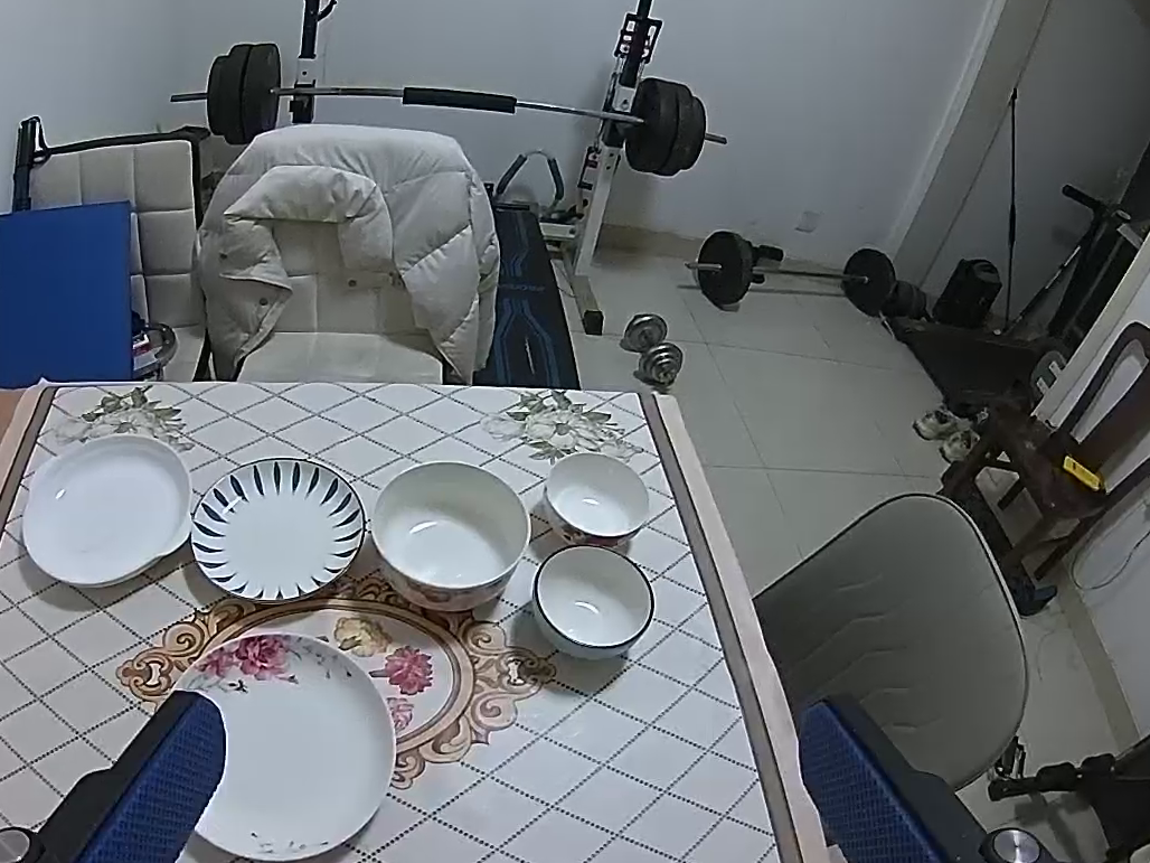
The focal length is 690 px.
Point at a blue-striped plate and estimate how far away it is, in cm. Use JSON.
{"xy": [277, 530], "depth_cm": 69.0}
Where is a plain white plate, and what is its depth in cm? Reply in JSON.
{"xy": [110, 504], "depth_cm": 67.1}
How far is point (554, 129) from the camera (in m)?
2.189
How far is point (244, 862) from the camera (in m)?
0.477
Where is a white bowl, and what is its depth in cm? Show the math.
Position in the image: (594, 600)
Edges: (533, 602), (653, 602)
Apparent size = 653 - 533 = 120 px
Physical size: about 11.8 cm
Depth = focal length * physical size / apparent size = 690 * 11.8 / 120 = 67.9 cm
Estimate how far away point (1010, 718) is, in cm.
55.7
